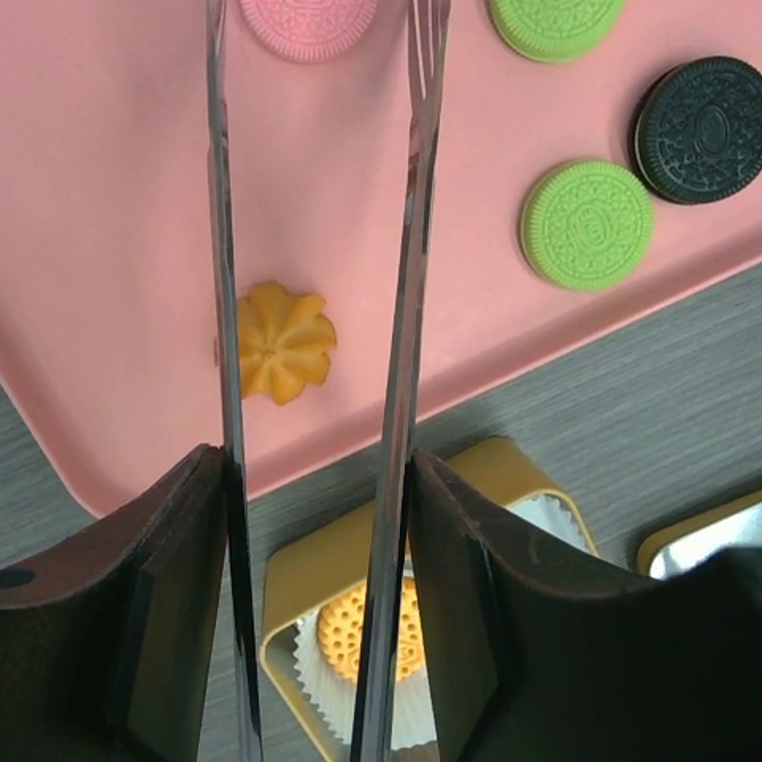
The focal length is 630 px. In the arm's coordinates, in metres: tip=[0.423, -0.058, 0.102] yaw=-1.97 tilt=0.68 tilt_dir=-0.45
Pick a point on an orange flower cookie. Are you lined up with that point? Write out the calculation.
Orange flower cookie: pixel (288, 340)
Where the gripper would land if it went straight down: (309, 390)
Gap right in the image ≈ -0.008 m
Gap up in the image ≈ 0.019 m
Image right, in the arm's axes = (cos(yaw), sin(yaw)) = (cos(-1.97), sin(-1.97)) = (-0.389, -0.921)
Image up, in the arm's axes = (-sin(yaw), cos(yaw)) = (0.921, -0.389)
Move = gap right × image right + gap up × image up = -0.008 × (-0.389, -0.921) + 0.019 × (0.921, -0.389) = (0.021, 0.000) m
New position = tip + move = (0.423, -0.058) + (0.021, 0.000) = (0.444, -0.058) m
Distance to move = √(0.021² + 0.000²) = 0.021 m
Lined up (within 0.02 m)? 0.021 ≥ 0.02, so no
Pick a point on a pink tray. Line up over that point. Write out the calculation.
Pink tray: pixel (27, 134)
Where the gripper would land if it went straight down: (309, 390)
Gap right in the image ≈ -0.093 m
Gap up in the image ≈ 0.087 m
Image right, in the arm's axes = (cos(yaw), sin(yaw)) = (cos(-1.97), sin(-1.97)) = (-0.389, -0.921)
Image up, in the arm's axes = (-sin(yaw), cos(yaw)) = (0.921, -0.389)
Move = gap right × image right + gap up × image up = -0.093 × (-0.389, -0.921) + 0.087 × (0.921, -0.389) = (0.116, 0.052) m
New position = tip + move = (0.423, -0.058) + (0.116, 0.052) = (0.539, -0.006) m
Distance to move = √(0.116² + 0.052²) = 0.127 m
Lined up before moving (within 0.02 m)? 0.127 ≥ 0.02, so no
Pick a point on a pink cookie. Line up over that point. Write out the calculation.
Pink cookie: pixel (302, 30)
Where the gripper would land if it went straight down: (309, 390)
Gap right in the image ≈ -0.002 m
Gap up in the image ≈ 0.118 m
Image right, in the arm's axes = (cos(yaw), sin(yaw)) = (cos(-1.97), sin(-1.97)) = (-0.389, -0.921)
Image up, in the arm's axes = (-sin(yaw), cos(yaw)) = (0.921, -0.389)
Move = gap right × image right + gap up × image up = -0.002 × (-0.389, -0.921) + 0.118 × (0.921, -0.389) = (0.109, -0.044) m
New position = tip + move = (0.423, -0.058) + (0.109, -0.044) = (0.532, -0.102) m
Distance to move = √(0.109² + (-0.044)²) = 0.118 m
Lined up before moving (within 0.02 m)? 0.118 ≥ 0.02, so no
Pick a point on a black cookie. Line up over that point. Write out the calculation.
Black cookie: pixel (707, 119)
Where the gripper would land if it went straight down: (309, 390)
Gap right in the image ≈ 0.129 m
Gap up in the image ≈ 0.092 m
Image right, in the arm's axes = (cos(yaw), sin(yaw)) = (cos(-1.97), sin(-1.97)) = (-0.389, -0.921)
Image up, in the arm's axes = (-sin(yaw), cos(yaw)) = (0.921, -0.389)
Move = gap right × image right + gap up × image up = 0.129 × (-0.389, -0.921) + 0.092 × (0.921, -0.389) = (0.035, -0.155) m
New position = tip + move = (0.423, -0.058) + (0.035, -0.155) = (0.458, -0.213) m
Distance to move = √(0.035² + (-0.155)²) = 0.159 m
Lined up before moving (within 0.02 m)? 0.159 ≥ 0.02, so no
